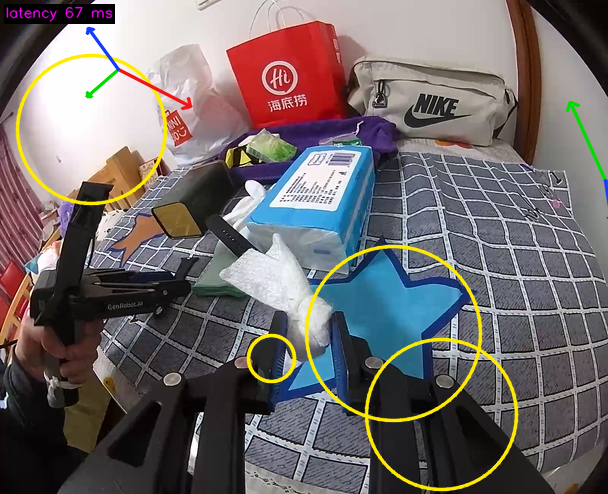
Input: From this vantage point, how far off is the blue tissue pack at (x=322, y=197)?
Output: 0.199 meters
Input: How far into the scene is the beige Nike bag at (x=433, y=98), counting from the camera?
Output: 0.323 meters
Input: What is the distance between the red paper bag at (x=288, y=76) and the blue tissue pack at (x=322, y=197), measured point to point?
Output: 0.392 meters
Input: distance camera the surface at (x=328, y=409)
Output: 0.129 meters
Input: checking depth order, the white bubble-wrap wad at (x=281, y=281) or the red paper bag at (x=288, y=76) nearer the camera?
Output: the white bubble-wrap wad
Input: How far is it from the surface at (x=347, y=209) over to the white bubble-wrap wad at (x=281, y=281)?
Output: 0.090 meters
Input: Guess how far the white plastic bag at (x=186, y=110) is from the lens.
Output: 0.414 meters
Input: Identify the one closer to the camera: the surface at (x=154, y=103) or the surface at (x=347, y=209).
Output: the surface at (x=347, y=209)
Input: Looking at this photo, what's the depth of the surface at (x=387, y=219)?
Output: 0.247 meters
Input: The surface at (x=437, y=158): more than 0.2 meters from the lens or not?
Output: yes
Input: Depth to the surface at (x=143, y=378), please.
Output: 0.166 meters
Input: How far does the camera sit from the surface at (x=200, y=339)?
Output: 0.193 meters
